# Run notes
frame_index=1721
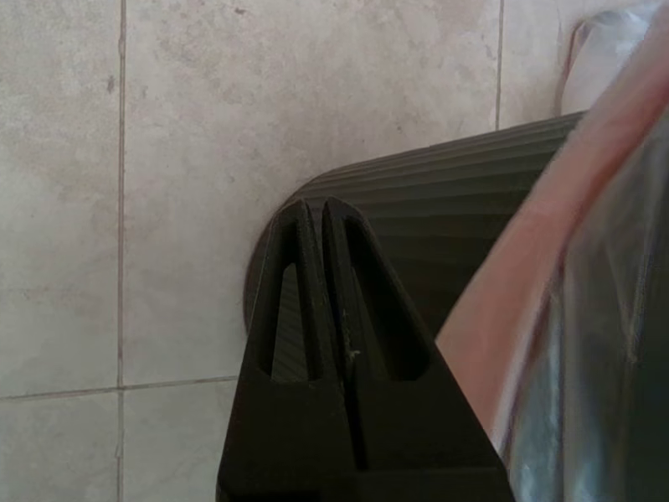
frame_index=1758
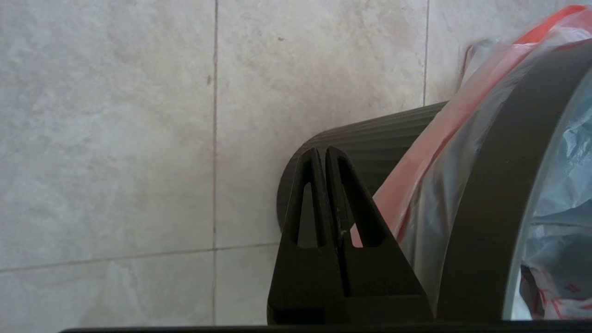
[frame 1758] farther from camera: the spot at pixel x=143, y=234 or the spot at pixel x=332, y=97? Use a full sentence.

Depth comparison of the spot at pixel x=143, y=234 and the spot at pixel x=332, y=97: the farther is the spot at pixel x=332, y=97.

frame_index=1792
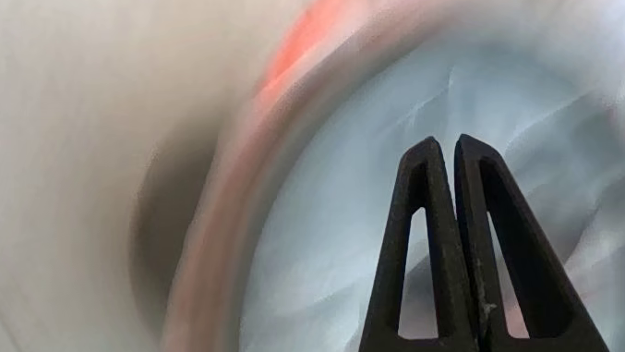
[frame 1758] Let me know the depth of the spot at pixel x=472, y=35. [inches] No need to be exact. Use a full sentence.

As far as I can tell, the spot at pixel x=472, y=35 is 19 inches from the camera.

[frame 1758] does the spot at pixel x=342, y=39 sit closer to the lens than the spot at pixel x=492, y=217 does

No.

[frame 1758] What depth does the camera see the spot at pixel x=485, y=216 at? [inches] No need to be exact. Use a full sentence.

In camera coordinates, the spot at pixel x=485, y=216 has a depth of 4 inches.

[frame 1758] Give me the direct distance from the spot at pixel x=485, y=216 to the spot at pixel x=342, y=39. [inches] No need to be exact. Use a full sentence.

The actual distance between the spot at pixel x=485, y=216 and the spot at pixel x=342, y=39 is close to 14 inches.

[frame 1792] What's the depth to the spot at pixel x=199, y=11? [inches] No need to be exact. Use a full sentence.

The range from the camera to the spot at pixel x=199, y=11 is 19 inches.

